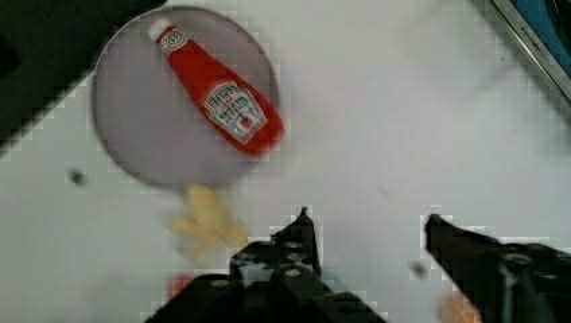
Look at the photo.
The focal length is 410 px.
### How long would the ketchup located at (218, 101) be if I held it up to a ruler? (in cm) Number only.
22.4

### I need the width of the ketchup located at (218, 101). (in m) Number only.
0.059

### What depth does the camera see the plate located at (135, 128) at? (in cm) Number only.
54.4

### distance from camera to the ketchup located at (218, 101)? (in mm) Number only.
514

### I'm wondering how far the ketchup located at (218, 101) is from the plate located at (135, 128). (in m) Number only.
0.122

